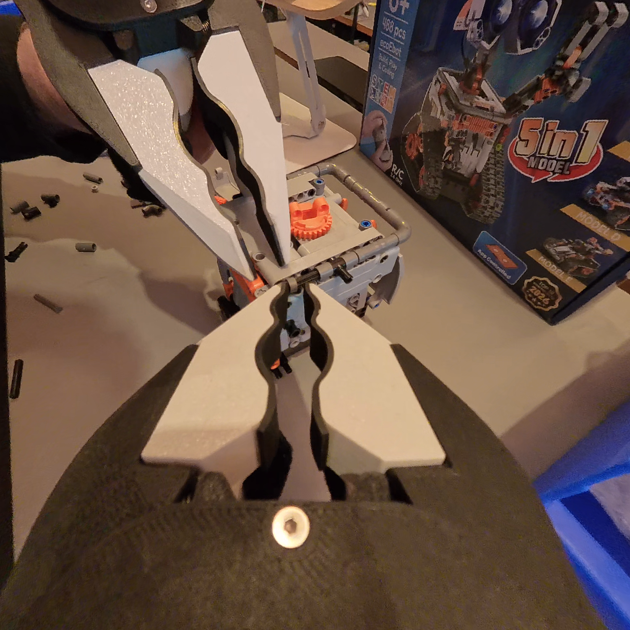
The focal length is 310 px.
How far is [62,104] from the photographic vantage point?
16.6cm

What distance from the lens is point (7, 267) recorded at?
0.902 ft

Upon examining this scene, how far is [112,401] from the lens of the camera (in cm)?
21.3

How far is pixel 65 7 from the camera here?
0.352 ft

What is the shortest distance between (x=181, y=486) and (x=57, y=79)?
15.2 cm

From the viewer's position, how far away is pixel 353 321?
0.349 feet

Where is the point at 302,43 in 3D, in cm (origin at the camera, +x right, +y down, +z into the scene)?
(-1.4, -28.7, 32.6)

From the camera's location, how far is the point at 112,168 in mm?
375

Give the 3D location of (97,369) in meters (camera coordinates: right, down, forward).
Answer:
(-0.167, 0.041, 0.226)

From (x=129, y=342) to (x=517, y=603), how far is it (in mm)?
266

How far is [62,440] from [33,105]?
21.2cm

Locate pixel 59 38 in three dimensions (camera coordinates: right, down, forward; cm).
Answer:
(-9.7, -10.5, 11.0)

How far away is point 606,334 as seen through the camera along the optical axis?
10.84 inches

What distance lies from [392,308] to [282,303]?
0.178 m

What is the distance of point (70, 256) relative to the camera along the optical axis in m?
0.288

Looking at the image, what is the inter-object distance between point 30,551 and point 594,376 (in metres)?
0.331

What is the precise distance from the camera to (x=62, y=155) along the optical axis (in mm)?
202

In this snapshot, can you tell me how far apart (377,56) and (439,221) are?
0.618 feet
